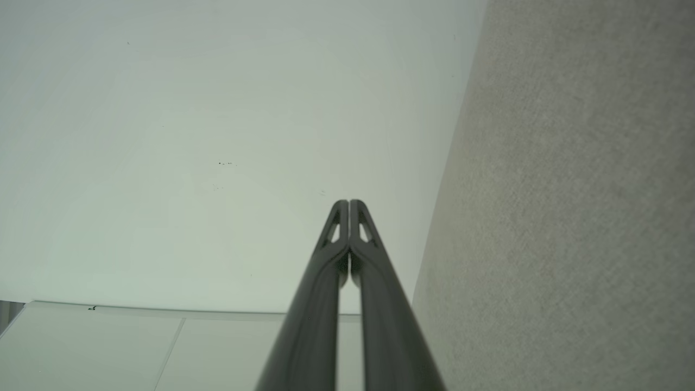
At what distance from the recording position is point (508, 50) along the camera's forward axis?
0.242 metres

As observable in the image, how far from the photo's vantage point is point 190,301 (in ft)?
3.491

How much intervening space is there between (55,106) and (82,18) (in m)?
0.254

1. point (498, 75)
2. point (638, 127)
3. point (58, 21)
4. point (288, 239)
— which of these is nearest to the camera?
point (638, 127)

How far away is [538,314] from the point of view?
7.77 inches

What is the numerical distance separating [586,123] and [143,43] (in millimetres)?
732

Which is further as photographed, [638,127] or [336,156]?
[336,156]

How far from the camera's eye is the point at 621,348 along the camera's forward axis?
13.4 centimetres

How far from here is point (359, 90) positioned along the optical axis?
1.863ft

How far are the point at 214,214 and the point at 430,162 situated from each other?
637 millimetres

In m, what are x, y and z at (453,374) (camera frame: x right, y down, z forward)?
(0.147, 0.250, 0.355)

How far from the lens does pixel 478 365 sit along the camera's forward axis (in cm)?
29.0

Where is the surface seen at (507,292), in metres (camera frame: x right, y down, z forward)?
(0.147, 0.091, 0.237)

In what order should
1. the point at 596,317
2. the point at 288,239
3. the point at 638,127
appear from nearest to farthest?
the point at 638,127 < the point at 596,317 < the point at 288,239

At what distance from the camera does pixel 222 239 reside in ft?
2.808

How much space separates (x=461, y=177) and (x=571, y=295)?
0.195m

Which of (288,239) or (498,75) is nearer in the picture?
(498,75)

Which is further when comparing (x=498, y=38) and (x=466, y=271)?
(x=466, y=271)

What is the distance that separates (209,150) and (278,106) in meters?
0.227

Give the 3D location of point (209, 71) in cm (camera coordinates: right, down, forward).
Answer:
(-29.1, -25.9, 56.0)

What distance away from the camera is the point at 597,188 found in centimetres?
15.0

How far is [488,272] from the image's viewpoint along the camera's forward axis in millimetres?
270

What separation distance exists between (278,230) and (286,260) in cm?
14.2
